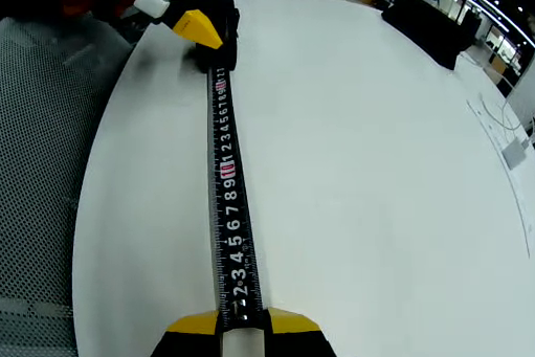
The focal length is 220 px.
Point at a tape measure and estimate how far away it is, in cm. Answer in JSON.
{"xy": [236, 271], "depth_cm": 12.7}
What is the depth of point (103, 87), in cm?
23.4
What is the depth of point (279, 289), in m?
0.128
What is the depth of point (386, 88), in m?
0.194
